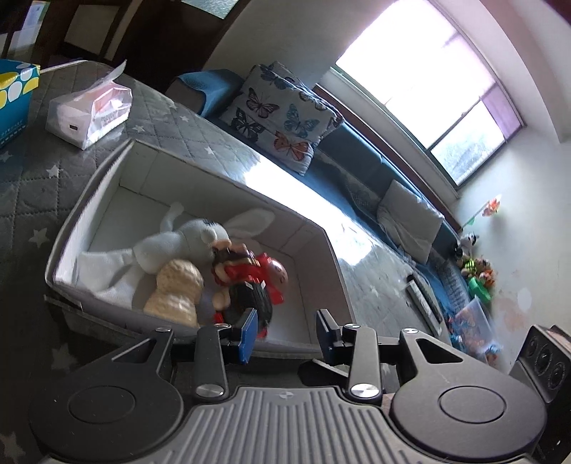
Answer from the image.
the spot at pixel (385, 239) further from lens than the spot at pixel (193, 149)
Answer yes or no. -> Yes.
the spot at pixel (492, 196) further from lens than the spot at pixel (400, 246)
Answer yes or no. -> Yes.
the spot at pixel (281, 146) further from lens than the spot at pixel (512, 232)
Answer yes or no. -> No.
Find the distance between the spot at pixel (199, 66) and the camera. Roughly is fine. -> 1.6 metres.
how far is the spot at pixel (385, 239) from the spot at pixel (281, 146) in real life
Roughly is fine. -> 1.0 metres.
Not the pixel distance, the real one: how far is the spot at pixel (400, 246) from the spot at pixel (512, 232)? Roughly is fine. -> 1.2 metres.
